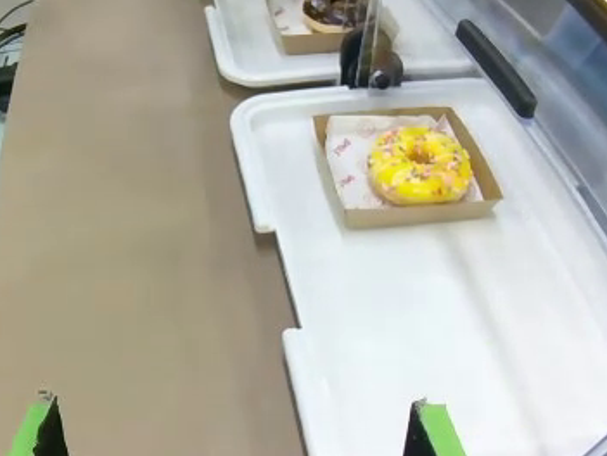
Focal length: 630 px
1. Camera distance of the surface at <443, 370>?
It's 440 millimetres away.
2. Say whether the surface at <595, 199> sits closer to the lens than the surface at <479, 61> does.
yes
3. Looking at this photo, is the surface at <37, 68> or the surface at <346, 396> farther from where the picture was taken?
That would be the surface at <37, 68>.
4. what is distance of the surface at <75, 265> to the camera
Estimated at 496 millimetres.
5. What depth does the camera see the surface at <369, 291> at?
Close to 487 millimetres.
